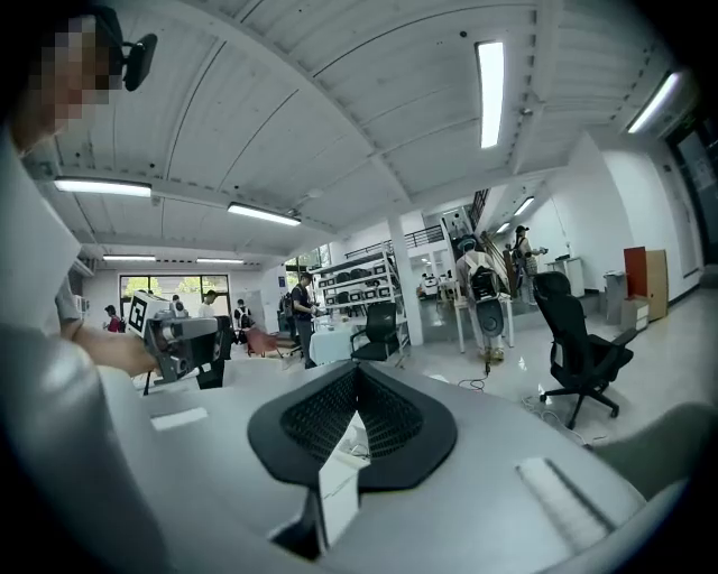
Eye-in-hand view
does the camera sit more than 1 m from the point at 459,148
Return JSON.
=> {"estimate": true}
